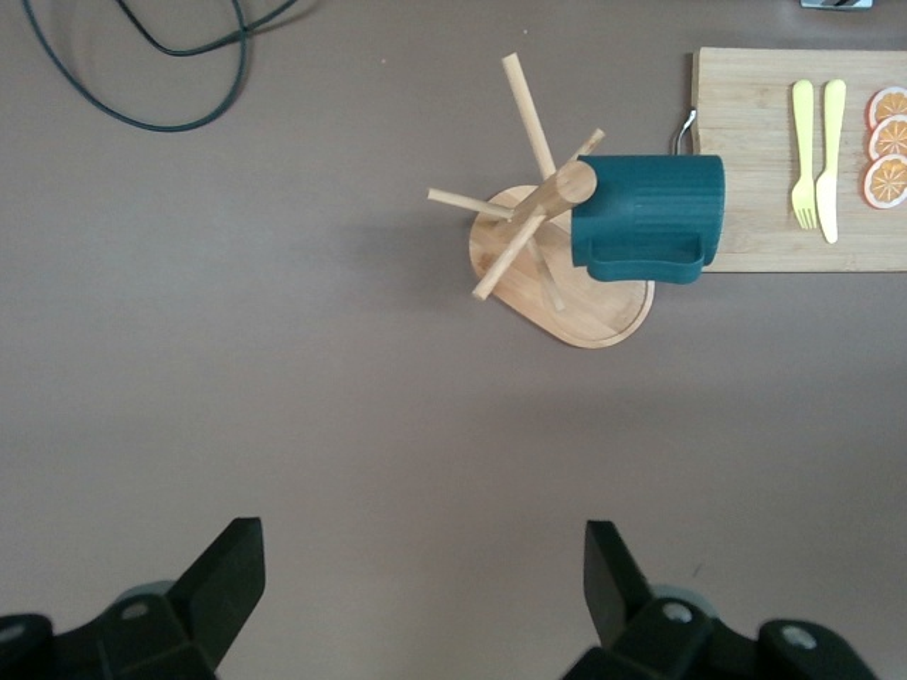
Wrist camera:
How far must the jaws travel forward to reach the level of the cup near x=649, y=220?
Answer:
0.202 metres
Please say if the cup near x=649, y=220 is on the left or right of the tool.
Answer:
right
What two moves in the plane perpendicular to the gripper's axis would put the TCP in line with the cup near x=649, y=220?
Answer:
right: 0.134 metres and up: 0.126 metres
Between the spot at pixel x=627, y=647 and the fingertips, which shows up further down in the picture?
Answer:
the spot at pixel x=627, y=647
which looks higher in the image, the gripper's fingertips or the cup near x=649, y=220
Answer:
the cup near x=649, y=220
